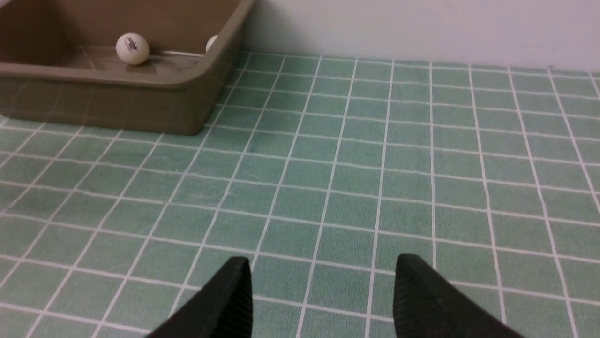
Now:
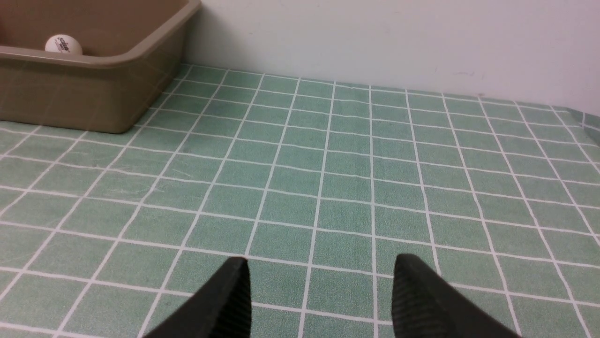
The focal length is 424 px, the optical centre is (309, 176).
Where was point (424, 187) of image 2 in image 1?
[487, 182]
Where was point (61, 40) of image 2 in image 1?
[129, 40]
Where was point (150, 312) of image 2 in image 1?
hidden
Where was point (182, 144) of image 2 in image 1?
[249, 143]
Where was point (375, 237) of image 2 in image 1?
[435, 240]
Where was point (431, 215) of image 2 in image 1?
[493, 214]
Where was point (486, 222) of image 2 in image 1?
[550, 221]
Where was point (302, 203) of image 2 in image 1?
[363, 204]
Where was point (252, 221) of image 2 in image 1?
[317, 225]
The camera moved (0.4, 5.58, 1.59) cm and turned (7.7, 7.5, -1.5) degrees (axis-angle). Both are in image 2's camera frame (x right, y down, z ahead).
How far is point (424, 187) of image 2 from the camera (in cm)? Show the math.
In image 1: (487, 182)
Lens distortion: small
Without the rotation = (487, 182) rotated by (-7.7, -7.5, 1.5) degrees = (425, 242)
Parallax in y = 242 - 187 = 55 px
Pixels from centre = 242 - 176 = 66 px
Depth = (focal length · move down - pixels from centre · move ahead) / parallax = (424 · 5.58 - 66 · 1.59) / 55 = (2365.92 - 104.94) / 55 = 2260.98 / 55 = 41.1 cm
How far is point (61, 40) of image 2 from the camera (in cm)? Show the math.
In image 1: (129, 40)
Lens distortion: small
Without the rotation = (129, 40) rotated by (-7.7, -7.5, 1.5) degrees = (70, 88)
Parallax in y = 88 - 40 = 48 px
Pixels from centre = 88 - 176 = -88 px
Depth = (focal length · move down - pixels from centre · move ahead) / parallax = (424 · 5.58 - (-88) · 1.59) / 48 = (2365.92 - (-139.92)) / 48 = 2505.84 / 48 = 52.2 cm
